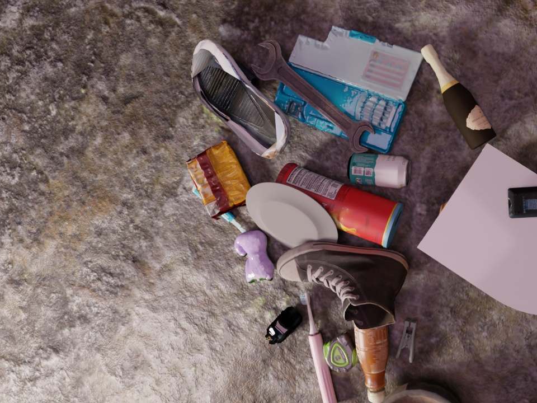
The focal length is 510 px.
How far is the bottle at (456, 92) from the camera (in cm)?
83.0
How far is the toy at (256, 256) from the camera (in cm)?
97.4
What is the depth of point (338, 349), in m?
0.921
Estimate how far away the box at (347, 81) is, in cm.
88.6
